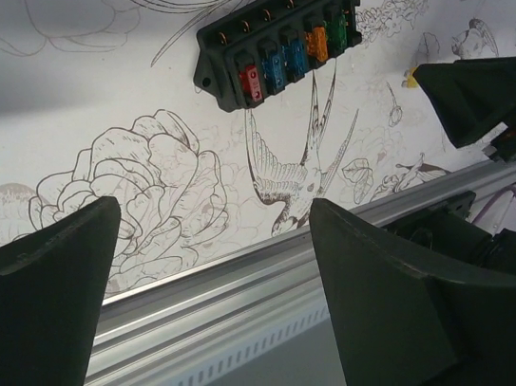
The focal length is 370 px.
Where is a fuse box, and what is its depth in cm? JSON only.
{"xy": [258, 49], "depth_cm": 19.4}
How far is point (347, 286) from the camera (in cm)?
10.6
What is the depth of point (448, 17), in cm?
32.3
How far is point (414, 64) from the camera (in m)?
0.326
